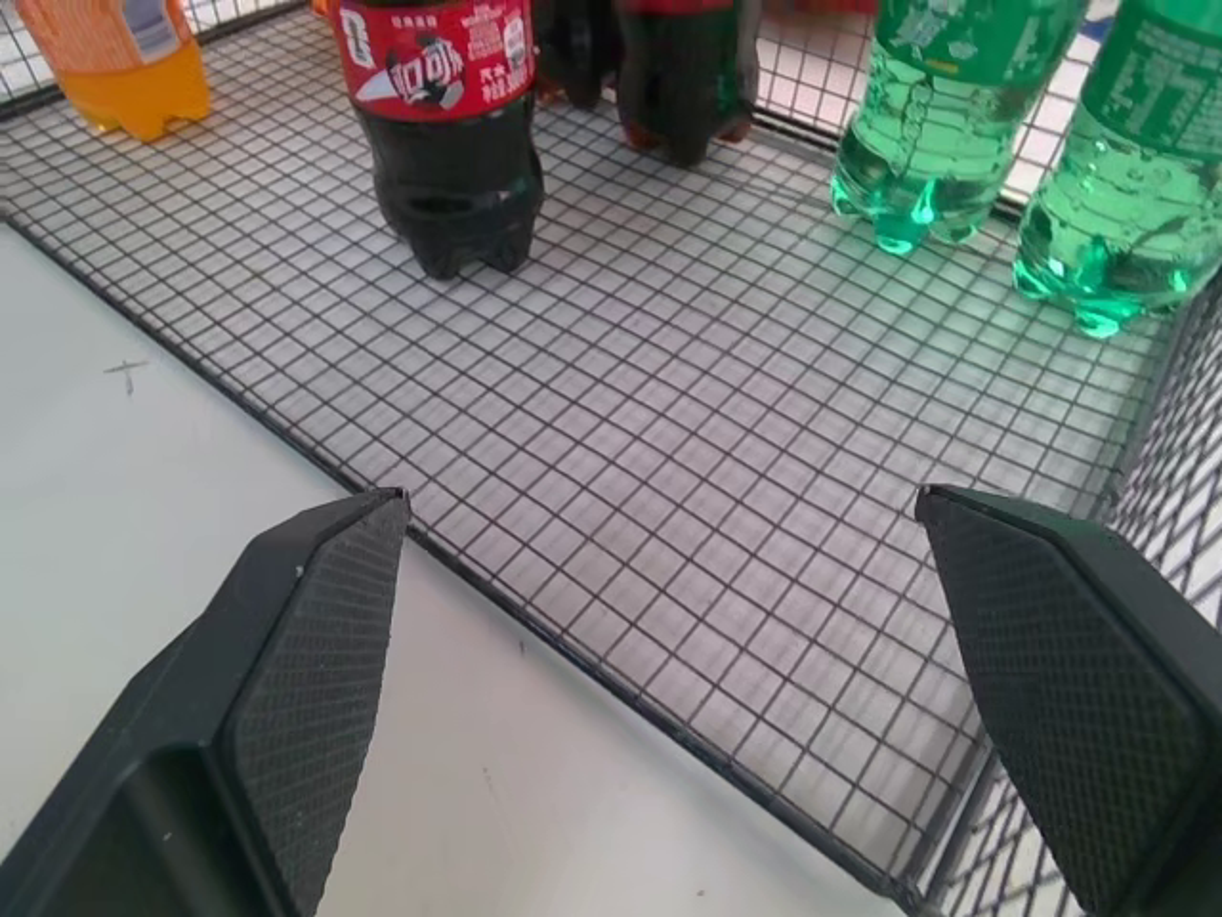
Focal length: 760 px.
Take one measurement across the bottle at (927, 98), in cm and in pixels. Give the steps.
Actual size ~ 5.6 cm
Edge pixels: (870, 71), (1012, 138)
Apparent size = sqrt((1012 - 870)**2 + (138 - 71)**2) = 157 px
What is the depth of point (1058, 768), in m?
0.07
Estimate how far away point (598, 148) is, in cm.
34.5
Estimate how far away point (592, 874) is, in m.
0.16
